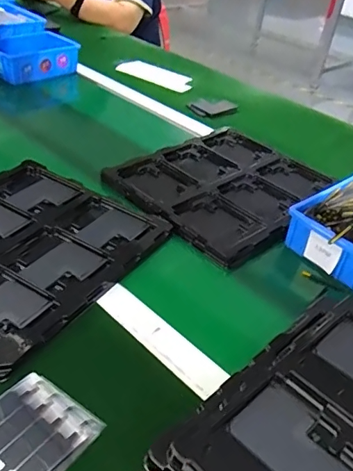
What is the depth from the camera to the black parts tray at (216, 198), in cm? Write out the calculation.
Edge pixels: (101, 173), (332, 182)
Physical size parallel to the image plane ≈ 38.6 cm
Size in the image = √((332 - 101)² + (182 - 173)²) = 231 px
Focal length ≈ 470 px
Depth = focal length · physical size / size in the image = 470 · 38.6 / 231 = 78.5 cm
